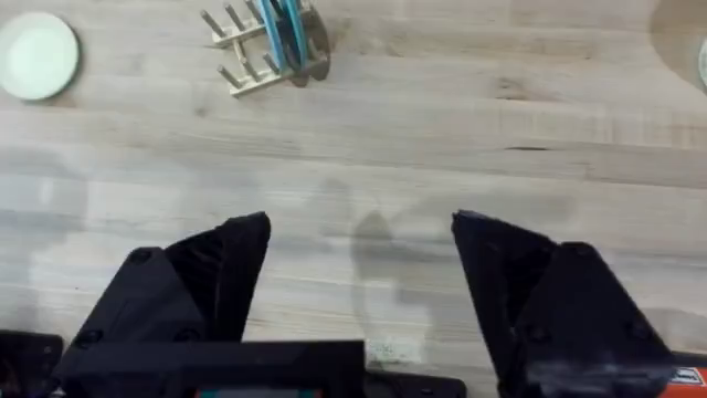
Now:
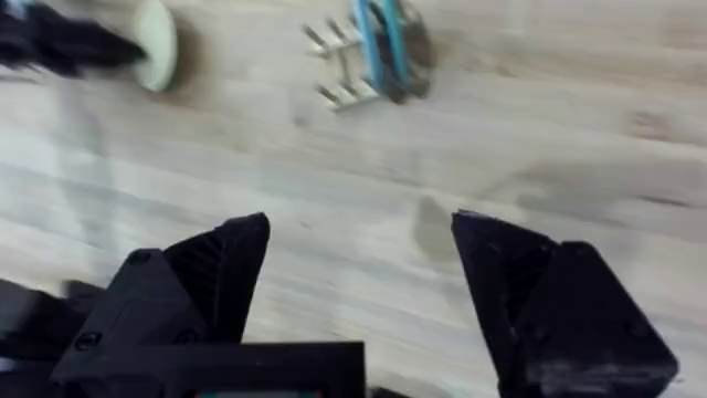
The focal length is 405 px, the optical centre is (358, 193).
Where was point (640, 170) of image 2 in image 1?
[511, 126]
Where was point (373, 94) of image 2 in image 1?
[276, 77]
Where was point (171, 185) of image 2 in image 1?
[59, 192]
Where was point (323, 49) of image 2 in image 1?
[220, 38]
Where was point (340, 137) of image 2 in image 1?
[246, 123]
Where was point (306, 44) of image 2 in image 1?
[203, 37]
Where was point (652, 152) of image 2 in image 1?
[517, 110]
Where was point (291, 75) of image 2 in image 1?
[190, 67]
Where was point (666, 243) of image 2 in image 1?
[539, 185]
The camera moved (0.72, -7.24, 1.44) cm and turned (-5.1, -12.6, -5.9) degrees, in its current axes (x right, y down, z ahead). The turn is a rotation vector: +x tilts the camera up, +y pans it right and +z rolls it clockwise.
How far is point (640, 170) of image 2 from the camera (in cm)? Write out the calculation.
Same point in image 1: (511, 126)
Lens distortion: small
Without the rotation = (511, 126) rotated by (5.1, 12.6, 5.9) degrees = (637, 101)
Disparity in y = 101 - 170 = -69 px
Pixels from centre = 101 - 193 = -92 px
Depth = (focal length × move down - pixels from centre × move ahead) / disparity = (405 × (-7.24) - (-92) × 1.44) / (-69) = (-2932.2 - (-132.48)) / (-69) = -2799.72 / (-69) = 40.6 cm
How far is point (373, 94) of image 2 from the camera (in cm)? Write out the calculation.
Same point in image 1: (276, 77)
Lens distortion: small
Without the rotation = (276, 77) rotated by (5.1, 12.6, 5.9) degrees = (379, 36)
Disparity in y = 36 - 94 = -58 px
Pixels from centre = 36 - 193 = -157 px
Depth = (focal length × move down - pixels from centre × move ahead) / disparity = (405 × (-7.24) - (-157) × 1.44) / (-58) = (-2932.2 - (-226.08)) / (-58) = -2706.12 / (-58) = 46.7 cm
